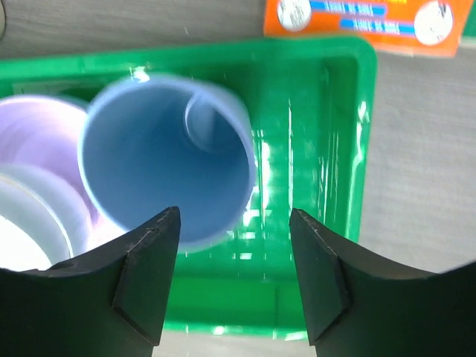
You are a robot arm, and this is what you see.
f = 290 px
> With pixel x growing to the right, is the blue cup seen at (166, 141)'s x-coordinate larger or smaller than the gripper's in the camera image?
Smaller
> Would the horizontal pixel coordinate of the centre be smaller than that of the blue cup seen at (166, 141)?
No
